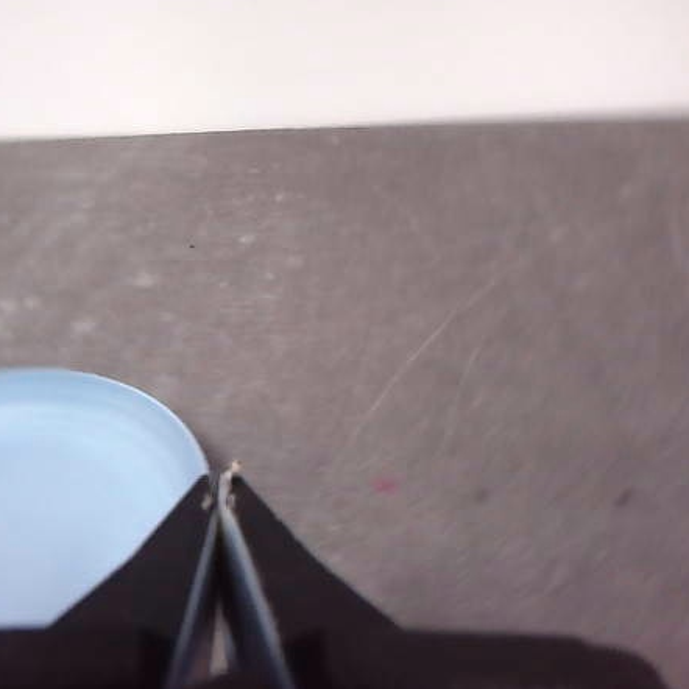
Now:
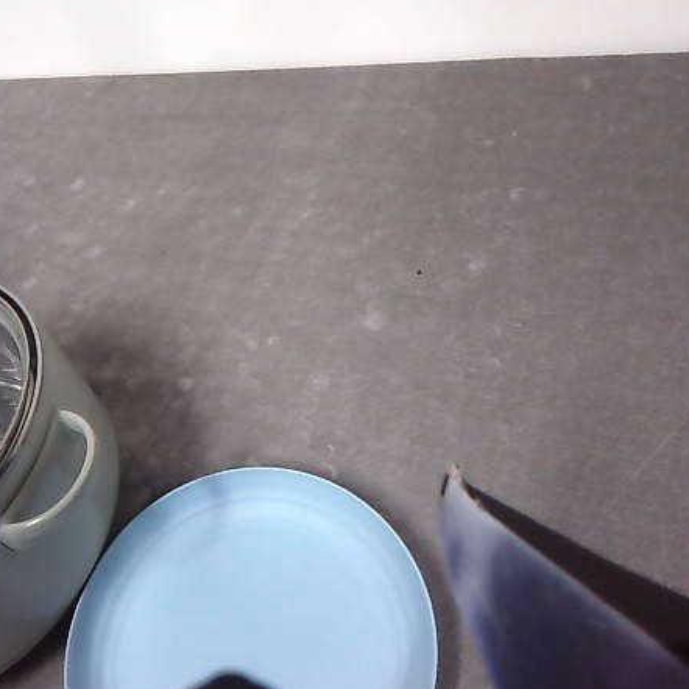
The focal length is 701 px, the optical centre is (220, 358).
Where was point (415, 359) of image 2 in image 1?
[187, 302]
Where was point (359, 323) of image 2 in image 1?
[129, 283]
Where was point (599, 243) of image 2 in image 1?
[356, 220]
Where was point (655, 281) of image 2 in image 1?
[407, 238]
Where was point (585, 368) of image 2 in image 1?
[354, 294]
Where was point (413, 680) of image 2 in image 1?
hidden
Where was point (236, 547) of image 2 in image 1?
out of view
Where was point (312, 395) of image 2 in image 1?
[73, 337]
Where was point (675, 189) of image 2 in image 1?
[415, 188]
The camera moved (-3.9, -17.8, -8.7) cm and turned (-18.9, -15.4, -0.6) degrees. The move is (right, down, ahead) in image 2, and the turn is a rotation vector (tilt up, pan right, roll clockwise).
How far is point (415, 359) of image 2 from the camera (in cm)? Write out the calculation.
Same point in image 1: (187, 302)
Lens distortion: small
With the camera's turn undone = (187, 302) rotated by (18.9, 15.4, 0.6) degrees = (387, 48)
Parallax in y = 48 - 359 = -311 px
Pixels from centre = 48 - 358 = -310 px
Depth = (focal length * move down - pixels from centre * move ahead) / parallax = (701 * (-17.8) - (-310) * (-8.7)) / (-311) = (-12477.8 - 2697) / (-311) = -15174.8 / (-311) = 48.8 cm
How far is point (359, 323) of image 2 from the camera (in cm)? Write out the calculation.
Same point in image 1: (129, 283)
Lens distortion: small
With the camera's turn undone = (129, 283) rotated by (18.9, 15.4, 0.6) degrees = (323, 29)
Parallax in y = 29 - 323 = -294 px
Pixels from centre = 29 - 358 = -329 px
Depth = (focal length * move down - pixels from centre * move ahead) / parallax = (701 * (-17.8) - (-329) * (-8.7)) / (-294) = (-12477.8 - 2862.3) / (-294) = -15340.1 / (-294) = 52.2 cm
